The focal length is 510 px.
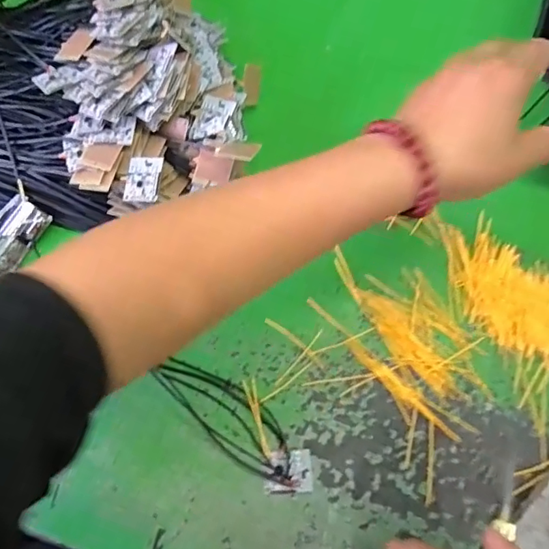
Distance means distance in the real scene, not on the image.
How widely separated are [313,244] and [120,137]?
0.178 m

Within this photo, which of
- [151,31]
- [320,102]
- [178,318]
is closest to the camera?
[178,318]

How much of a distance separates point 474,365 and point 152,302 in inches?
10.08

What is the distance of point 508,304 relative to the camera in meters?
0.400

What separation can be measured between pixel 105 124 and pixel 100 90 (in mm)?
25

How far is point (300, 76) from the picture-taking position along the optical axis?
437 mm

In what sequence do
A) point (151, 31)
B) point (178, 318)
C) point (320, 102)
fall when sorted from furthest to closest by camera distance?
1. point (320, 102)
2. point (151, 31)
3. point (178, 318)

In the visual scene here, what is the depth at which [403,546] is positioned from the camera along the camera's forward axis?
31.2cm

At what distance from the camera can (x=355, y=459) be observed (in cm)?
36.8

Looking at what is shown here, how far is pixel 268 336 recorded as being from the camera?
1.250 feet

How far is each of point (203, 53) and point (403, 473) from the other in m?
0.340

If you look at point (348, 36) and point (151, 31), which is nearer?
point (151, 31)

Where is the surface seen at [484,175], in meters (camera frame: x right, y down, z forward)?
(0.109, -0.054, 0.280)

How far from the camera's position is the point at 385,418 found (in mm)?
376

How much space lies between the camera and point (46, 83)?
0.343 meters

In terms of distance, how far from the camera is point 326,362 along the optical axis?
14.98 inches

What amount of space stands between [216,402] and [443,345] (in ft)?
0.547

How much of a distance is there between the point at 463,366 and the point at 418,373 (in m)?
0.033

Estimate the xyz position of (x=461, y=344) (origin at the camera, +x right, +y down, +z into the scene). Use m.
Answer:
(0.130, 0.047, 0.391)

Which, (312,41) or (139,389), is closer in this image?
(139,389)

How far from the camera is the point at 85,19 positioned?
357mm

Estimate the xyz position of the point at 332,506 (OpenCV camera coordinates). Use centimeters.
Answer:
(3.5, 14.9, 35.9)

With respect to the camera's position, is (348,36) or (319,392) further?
(348,36)
